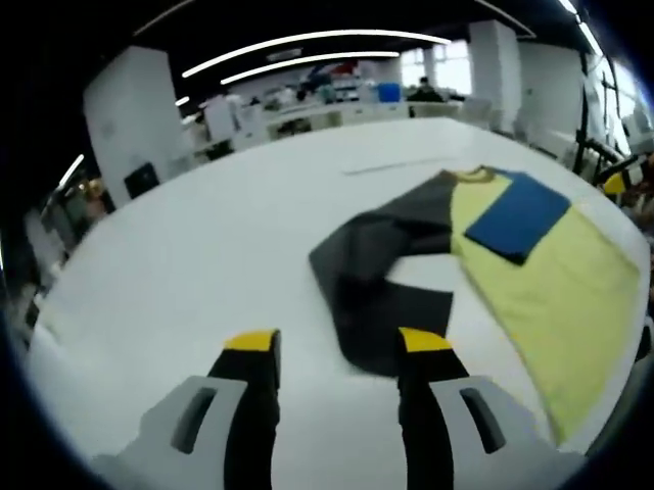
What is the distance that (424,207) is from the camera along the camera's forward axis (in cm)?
28.3

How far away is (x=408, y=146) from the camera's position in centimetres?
54.0

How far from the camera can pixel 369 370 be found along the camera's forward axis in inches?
5.38

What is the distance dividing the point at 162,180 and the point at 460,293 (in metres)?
2.728

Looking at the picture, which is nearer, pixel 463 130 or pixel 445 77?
pixel 463 130

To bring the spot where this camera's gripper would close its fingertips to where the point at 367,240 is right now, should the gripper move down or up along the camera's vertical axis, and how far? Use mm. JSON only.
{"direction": "up", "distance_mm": 50}

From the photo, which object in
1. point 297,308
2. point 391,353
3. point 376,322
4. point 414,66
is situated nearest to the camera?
point 391,353

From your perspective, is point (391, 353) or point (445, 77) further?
point (445, 77)

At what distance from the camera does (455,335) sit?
144 mm

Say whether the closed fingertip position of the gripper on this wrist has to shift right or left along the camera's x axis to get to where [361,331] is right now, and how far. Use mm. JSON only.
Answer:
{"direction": "right", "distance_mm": 24}

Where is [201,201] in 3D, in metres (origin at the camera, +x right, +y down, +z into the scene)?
(-0.341, -0.098, 0.477)

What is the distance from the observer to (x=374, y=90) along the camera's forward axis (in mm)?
2248

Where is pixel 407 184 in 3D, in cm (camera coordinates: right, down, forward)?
(12.7, -9.7, 35.7)

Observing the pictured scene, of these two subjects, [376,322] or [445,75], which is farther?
[445,75]

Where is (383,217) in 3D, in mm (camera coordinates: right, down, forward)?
(64, -28, 279)

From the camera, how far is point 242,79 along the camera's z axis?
433.5 cm

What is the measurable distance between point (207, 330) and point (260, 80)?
6.515 m

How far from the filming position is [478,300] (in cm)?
16.2

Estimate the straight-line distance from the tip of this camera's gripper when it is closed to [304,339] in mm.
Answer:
59

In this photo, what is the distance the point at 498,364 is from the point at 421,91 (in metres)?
2.952

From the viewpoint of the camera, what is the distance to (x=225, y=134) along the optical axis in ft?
6.090

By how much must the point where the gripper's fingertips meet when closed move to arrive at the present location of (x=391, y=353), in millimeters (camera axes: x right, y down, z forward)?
(46, 36, 20)

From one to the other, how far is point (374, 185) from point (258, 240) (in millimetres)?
216

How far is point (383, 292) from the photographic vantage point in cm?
19.3

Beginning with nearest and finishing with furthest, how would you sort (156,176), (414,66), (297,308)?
(297,308)
(156,176)
(414,66)

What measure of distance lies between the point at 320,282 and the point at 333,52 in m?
6.601

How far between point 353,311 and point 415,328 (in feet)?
0.182
